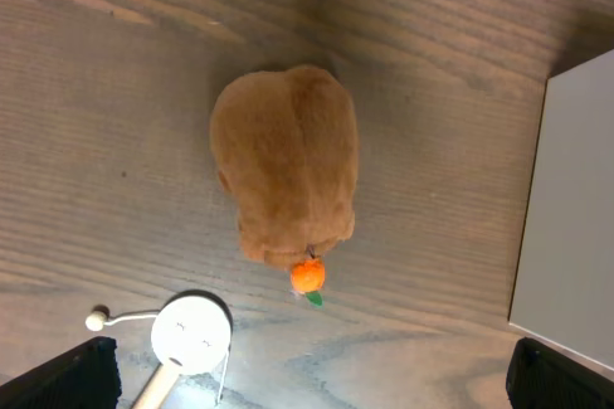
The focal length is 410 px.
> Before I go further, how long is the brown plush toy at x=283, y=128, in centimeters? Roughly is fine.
12 cm
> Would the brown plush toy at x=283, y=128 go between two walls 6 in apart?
yes
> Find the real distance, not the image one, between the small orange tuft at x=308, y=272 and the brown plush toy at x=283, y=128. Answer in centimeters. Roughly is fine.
8 cm
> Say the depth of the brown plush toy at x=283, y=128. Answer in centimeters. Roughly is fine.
20 cm
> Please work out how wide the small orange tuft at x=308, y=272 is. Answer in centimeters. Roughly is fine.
2 cm
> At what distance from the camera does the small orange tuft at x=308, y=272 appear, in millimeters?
235 mm
